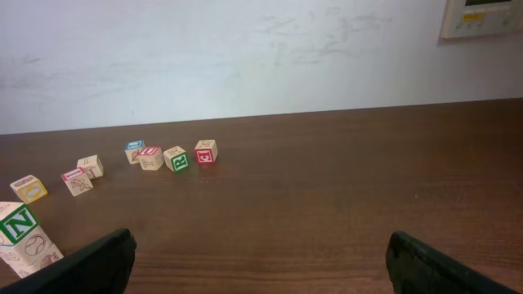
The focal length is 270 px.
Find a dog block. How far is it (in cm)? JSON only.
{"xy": [206, 149], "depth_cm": 45.4}
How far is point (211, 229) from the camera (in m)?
0.330
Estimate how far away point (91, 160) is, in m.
0.451
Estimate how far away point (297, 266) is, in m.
0.275
